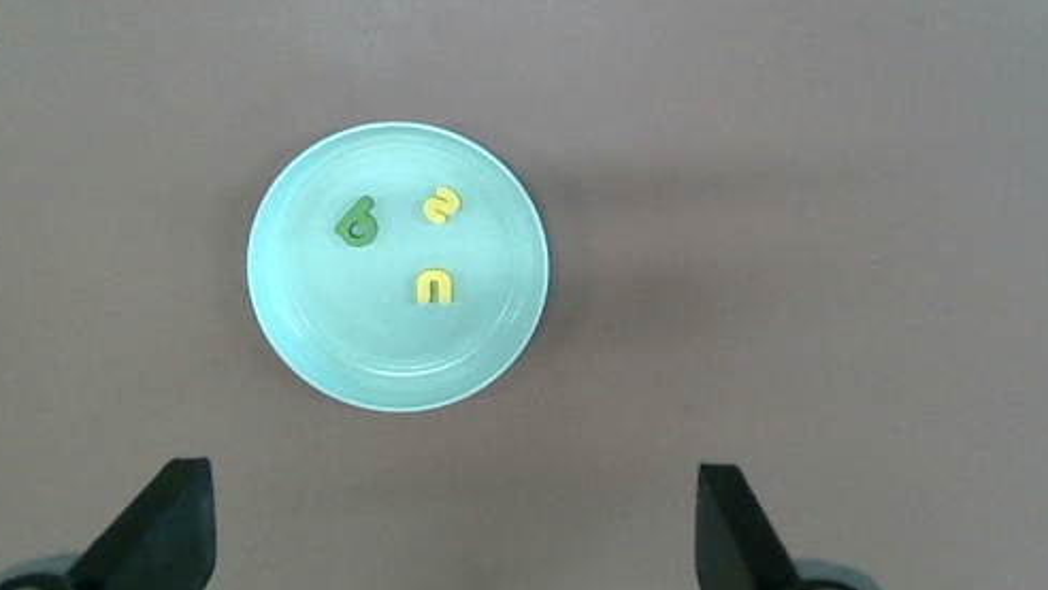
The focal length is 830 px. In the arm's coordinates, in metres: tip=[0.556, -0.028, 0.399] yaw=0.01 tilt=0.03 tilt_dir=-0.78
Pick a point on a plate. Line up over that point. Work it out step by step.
Plate: pixel (367, 343)
Spot straight below the gripper: (483, 193)
Offset right in the picture ≈ -0.082 m
Offset up in the picture ≈ -0.105 m
Picture right, in the arm's axes = (cos(yaw), sin(yaw)) = (cos(0.01), sin(0.01)) = (1.000, 0.010)
Picture up, in the arm's axes = (-sin(yaw), cos(yaw)) = (-0.010, 1.000)
Move = offset right × picture right + offset up × picture up = -0.082 × (1.000, 0.010) + (-0.105) × (-0.010, 1.000) = (-0.081, -0.106) m
Target = tip + move = (0.556, -0.028) + (-0.081, -0.106) = (0.475, -0.134) m
Distance to move = √((-0.081)² + (-0.106)²) = 0.133 m
Lined up already (within 0.02 m)? 0.133 ≥ 0.02, so no
